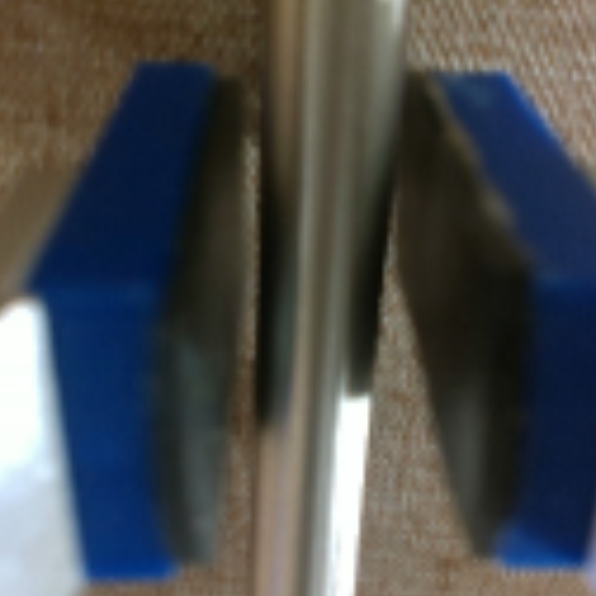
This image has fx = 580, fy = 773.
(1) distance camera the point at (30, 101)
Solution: 0.271 m
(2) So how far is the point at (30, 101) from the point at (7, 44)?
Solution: 0.020 m
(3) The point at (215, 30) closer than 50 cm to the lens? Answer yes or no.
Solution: Yes
